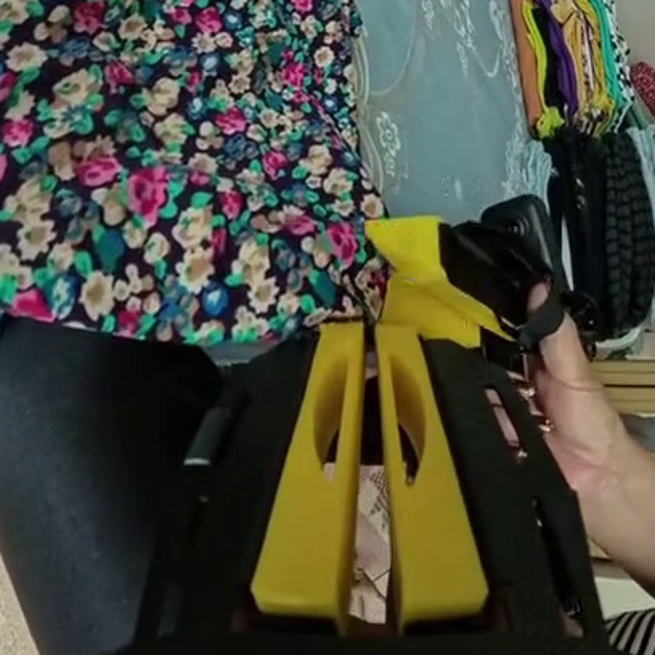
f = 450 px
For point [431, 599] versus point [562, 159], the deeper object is point [562, 159].
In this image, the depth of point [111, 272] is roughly 141 mm.
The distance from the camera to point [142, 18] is 156 mm.
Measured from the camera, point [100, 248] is 137 mm away.
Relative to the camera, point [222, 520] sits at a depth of 73 mm.
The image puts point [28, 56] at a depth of 114 mm.
